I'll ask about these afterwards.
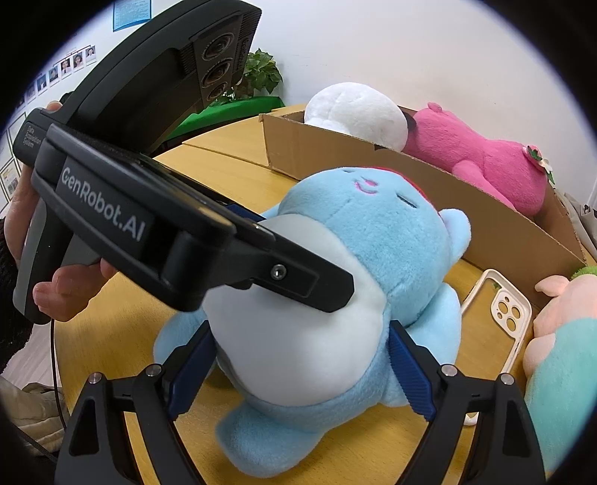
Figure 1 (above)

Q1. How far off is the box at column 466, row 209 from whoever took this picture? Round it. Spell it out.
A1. six inches

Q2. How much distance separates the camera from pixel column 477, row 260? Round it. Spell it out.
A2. seven inches

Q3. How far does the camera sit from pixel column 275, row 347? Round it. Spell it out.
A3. three inches

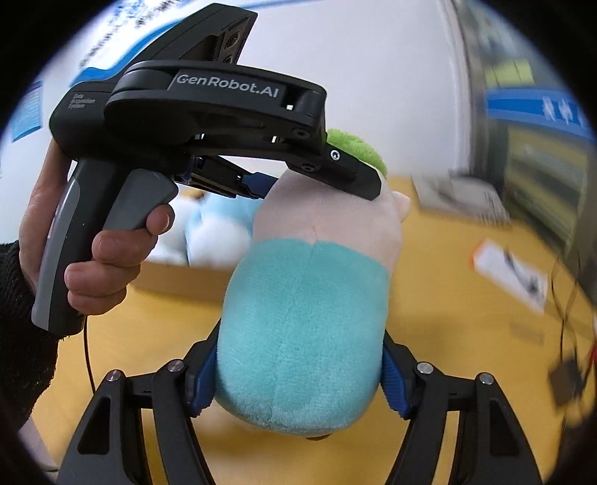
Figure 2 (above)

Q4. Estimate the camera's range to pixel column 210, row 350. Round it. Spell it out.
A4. four inches

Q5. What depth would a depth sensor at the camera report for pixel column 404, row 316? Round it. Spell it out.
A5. eleven inches

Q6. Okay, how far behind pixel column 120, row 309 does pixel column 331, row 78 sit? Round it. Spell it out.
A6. fifteen inches

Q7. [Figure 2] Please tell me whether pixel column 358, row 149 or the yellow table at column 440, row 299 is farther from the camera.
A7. the yellow table at column 440, row 299

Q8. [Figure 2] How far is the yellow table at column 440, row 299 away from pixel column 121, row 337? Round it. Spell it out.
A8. twenty inches

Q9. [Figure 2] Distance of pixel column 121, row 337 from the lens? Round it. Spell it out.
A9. eleven inches

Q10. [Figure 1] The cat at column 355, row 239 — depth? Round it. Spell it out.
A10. four inches

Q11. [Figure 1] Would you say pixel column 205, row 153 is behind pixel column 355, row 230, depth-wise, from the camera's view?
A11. yes

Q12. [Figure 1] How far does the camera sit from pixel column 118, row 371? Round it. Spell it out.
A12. five inches

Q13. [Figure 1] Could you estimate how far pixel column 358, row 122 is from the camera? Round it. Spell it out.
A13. ten inches

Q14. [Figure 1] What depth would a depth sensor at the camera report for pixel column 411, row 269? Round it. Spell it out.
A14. four inches

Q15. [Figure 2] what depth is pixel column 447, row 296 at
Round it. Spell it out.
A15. twelve inches

